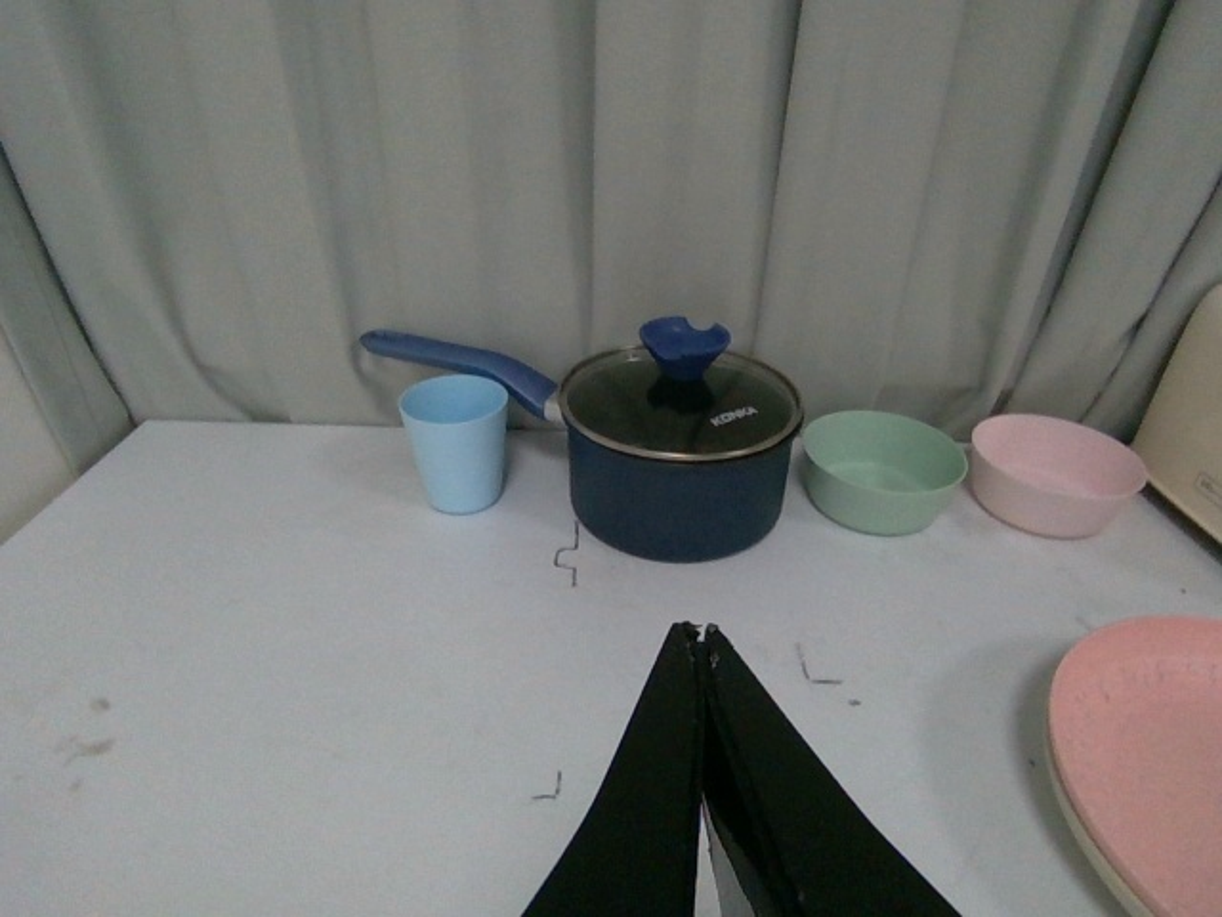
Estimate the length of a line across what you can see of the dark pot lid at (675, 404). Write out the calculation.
Real size ≈ 16.6 cm
Opposite edges: (559, 397), (801, 413)
Size in the image = √((801 − 559)² + (413 − 397)²) = 243 px
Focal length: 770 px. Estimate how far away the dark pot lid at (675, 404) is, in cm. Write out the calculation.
Distance from the camera = focal length × real size ÷ size in the image = 770 × 16.6 ÷ 243 = 52.6 cm
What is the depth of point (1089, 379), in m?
0.61
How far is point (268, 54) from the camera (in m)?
0.48
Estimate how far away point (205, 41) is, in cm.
47.4
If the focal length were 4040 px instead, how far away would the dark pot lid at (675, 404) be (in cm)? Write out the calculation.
Distance from the camera = focal length × real size ÷ size in the image = 4040 × 16.6 ÷ 243 = 276.0 cm
